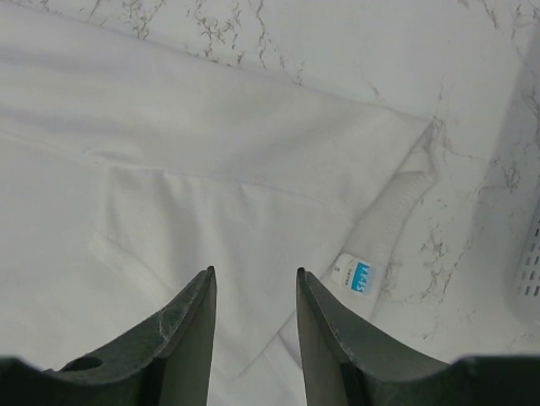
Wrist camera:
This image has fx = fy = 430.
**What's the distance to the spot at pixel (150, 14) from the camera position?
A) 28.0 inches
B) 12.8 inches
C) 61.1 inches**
B

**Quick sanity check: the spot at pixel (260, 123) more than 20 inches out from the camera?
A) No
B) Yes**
A

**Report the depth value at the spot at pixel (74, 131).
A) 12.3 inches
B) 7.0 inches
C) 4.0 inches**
A

